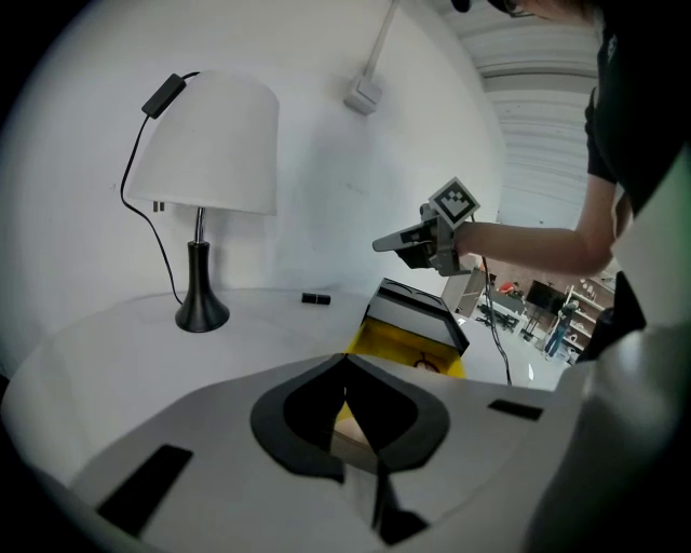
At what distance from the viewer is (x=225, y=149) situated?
117 millimetres

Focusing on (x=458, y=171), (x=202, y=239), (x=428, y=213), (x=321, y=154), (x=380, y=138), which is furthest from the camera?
(x=458, y=171)

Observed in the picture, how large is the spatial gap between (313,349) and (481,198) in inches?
59.91

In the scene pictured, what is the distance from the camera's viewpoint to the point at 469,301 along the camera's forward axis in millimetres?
1359

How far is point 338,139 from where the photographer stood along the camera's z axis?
1.171 ft

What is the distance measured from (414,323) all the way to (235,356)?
12.46 inches

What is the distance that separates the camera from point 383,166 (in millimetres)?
459

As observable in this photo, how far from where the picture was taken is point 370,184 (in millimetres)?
460

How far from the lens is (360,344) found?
0.290m

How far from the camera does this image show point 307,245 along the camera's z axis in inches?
16.86

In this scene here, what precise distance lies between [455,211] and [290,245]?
36.4 centimetres

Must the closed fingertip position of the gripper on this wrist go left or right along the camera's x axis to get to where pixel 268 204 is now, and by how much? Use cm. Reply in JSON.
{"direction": "left", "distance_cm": 10.7}

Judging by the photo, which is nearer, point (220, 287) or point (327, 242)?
point (220, 287)

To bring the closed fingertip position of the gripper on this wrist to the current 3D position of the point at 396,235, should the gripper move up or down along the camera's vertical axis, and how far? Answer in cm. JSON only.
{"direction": "up", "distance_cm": 12.2}

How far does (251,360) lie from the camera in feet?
0.653

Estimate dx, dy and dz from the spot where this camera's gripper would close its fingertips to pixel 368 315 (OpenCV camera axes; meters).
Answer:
(0.037, 0.024, 0.189)

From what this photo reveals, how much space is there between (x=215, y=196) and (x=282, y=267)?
0.978 feet

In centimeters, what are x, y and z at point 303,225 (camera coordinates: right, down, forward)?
(-10.5, -12.7, 40.2)

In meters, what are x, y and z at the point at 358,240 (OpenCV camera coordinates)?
(0.046, -0.110, 0.514)

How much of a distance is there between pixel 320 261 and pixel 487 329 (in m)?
0.693

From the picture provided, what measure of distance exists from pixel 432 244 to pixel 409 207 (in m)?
0.398

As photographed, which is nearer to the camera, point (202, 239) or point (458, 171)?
point (202, 239)

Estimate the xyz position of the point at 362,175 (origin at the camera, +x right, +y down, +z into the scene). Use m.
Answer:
(0.051, -0.291, 0.433)

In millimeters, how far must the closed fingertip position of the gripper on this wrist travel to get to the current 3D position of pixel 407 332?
205

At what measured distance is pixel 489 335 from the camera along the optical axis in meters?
0.468

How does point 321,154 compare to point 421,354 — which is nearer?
point 421,354

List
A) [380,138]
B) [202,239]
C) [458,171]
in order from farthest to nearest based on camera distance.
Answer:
[458,171] → [380,138] → [202,239]
